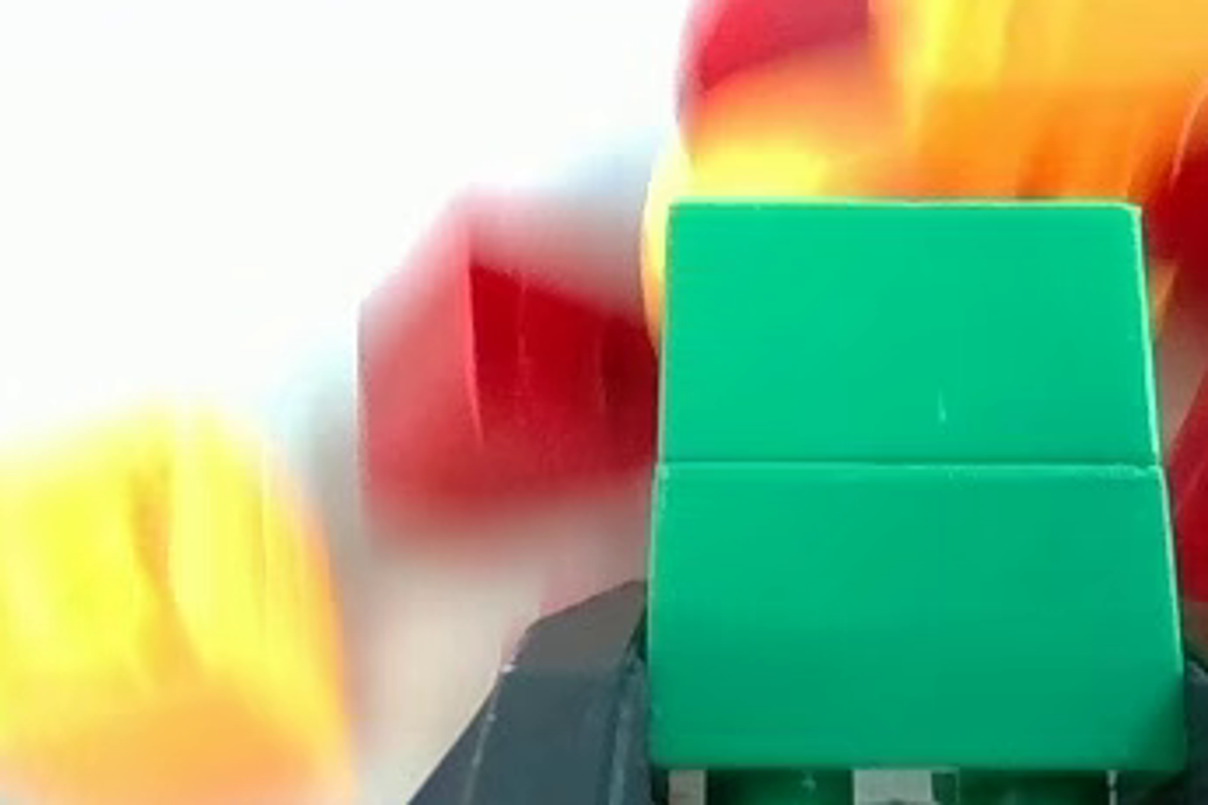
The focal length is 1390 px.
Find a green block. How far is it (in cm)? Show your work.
Location: (842, 334)
Edges: (667, 334), (1146, 334)
Apparent size = 1146 - 667 = 479 px
True size ~ 3.1 cm
Depth = focal length * true size / apparent size = 1390 * 3.1 / 479 = 9.0 cm
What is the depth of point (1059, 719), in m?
0.080
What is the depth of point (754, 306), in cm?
9.2
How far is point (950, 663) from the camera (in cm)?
8.1
